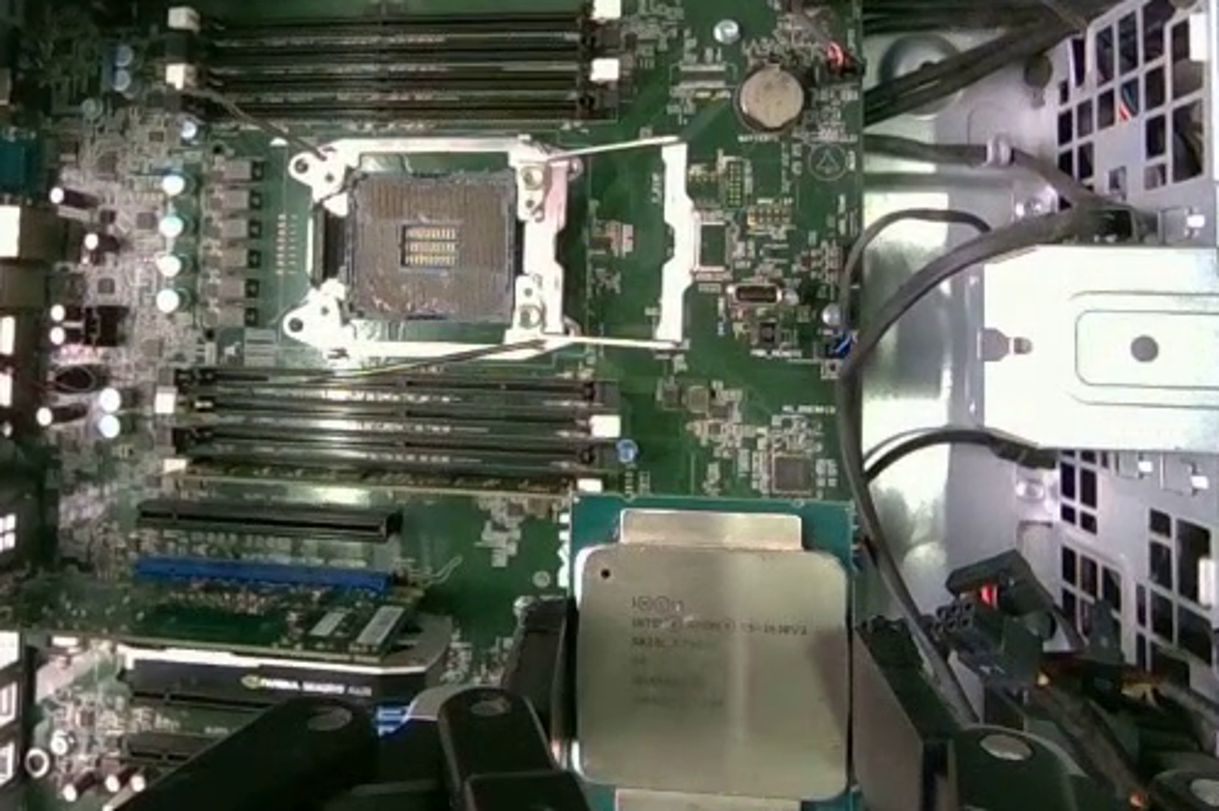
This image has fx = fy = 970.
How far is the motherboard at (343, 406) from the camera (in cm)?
32.7
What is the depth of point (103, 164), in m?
0.343
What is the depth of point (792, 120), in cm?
30.2
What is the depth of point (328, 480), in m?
0.319
